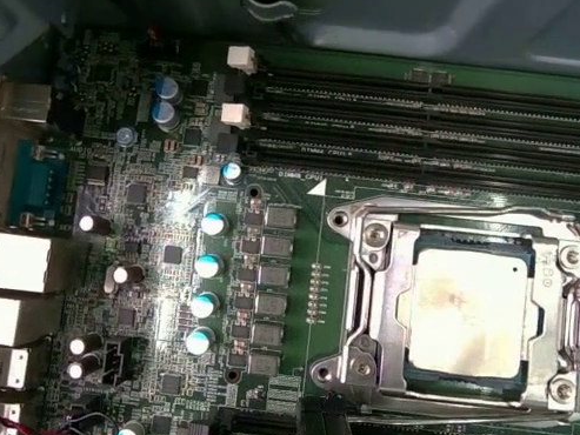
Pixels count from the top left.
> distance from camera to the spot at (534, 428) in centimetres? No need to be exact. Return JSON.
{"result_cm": 16}
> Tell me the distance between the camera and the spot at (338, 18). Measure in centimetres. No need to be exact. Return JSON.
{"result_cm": 16}
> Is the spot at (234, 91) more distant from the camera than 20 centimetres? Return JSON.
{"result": false}
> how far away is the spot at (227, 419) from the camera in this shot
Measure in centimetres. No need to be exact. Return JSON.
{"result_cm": 16}
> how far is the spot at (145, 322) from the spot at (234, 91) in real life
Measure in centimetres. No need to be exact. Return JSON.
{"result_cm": 9}
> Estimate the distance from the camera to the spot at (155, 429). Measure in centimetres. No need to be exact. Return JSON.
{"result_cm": 16}
